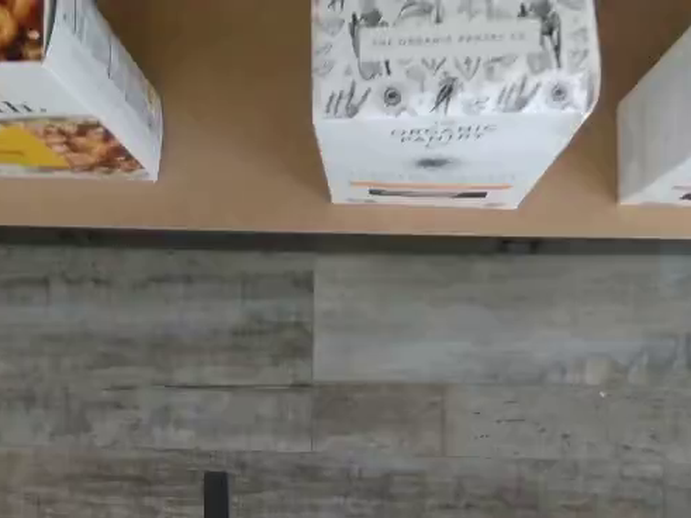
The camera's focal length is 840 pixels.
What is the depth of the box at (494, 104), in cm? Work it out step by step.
True size: about 12.1 cm
Opposite edges: (314, 104), (594, 104)
Size in pixels = 594 - 314 = 280 px
Distance from the camera = focal length * true size / size in pixels = 840 * 12.1 / 280 = 36.3 cm
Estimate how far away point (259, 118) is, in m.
0.57
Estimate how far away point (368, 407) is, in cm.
62.2
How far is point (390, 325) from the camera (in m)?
0.62
